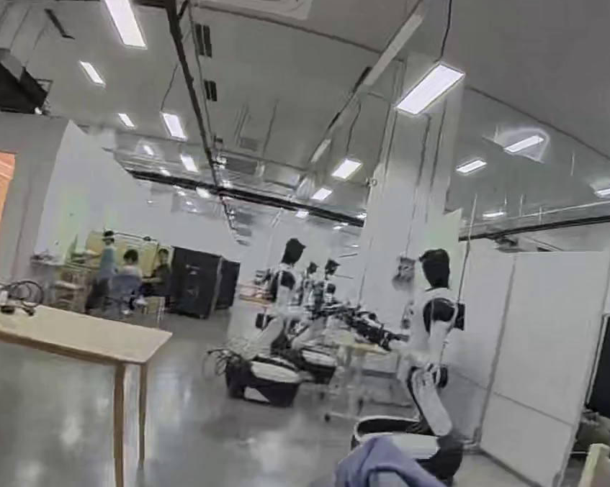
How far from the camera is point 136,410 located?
2.817m

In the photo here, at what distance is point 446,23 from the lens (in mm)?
5162

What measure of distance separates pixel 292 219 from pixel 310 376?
4730 millimetres

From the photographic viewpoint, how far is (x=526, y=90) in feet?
19.849

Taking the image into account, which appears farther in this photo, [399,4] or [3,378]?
[399,4]

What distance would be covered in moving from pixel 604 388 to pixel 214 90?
9071 mm

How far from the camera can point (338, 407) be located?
383.9 centimetres

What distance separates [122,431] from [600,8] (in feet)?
20.310

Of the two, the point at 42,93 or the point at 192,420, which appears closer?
the point at 192,420

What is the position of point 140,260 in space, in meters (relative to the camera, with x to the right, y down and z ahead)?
(-2.720, 0.228, 6.481)

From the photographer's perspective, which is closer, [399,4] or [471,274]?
[471,274]

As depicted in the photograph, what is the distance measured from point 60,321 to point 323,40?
19.740 feet

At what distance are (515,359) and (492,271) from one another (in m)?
0.907

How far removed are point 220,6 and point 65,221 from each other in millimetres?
4442

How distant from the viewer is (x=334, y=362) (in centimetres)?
479.9

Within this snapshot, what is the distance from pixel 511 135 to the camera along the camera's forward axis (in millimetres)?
7372

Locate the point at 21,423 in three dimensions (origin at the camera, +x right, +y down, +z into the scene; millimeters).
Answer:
(-1832, 1045, 2038)

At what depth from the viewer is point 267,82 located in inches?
316.43

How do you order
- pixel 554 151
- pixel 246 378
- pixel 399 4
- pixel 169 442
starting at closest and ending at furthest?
1. pixel 169 442
2. pixel 246 378
3. pixel 399 4
4. pixel 554 151

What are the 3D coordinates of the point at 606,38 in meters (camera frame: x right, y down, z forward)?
(3.920, -2.982, 4.125)

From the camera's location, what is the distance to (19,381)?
268.8 cm

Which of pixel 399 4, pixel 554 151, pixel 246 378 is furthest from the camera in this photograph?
pixel 554 151

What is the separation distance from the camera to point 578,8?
387.5 centimetres
